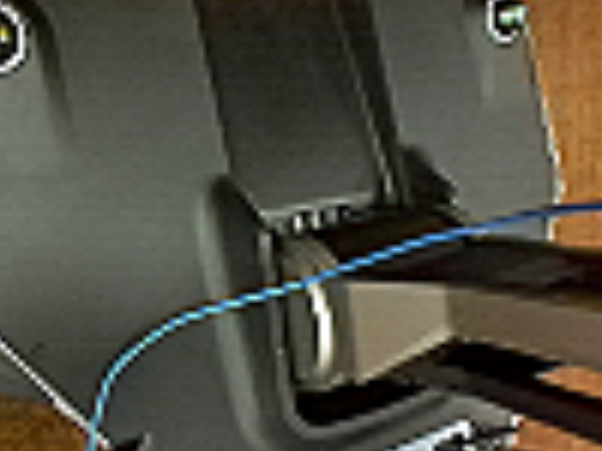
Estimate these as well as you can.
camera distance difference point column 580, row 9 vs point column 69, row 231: 80.6 cm
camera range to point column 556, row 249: 39.3 cm
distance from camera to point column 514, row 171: 64.9 cm
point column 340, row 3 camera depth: 57.8 cm
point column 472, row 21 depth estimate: 62.8 cm
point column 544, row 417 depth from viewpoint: 30.7 cm
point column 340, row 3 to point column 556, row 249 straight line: 33.6 cm
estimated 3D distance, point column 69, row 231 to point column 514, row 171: 48.8 cm
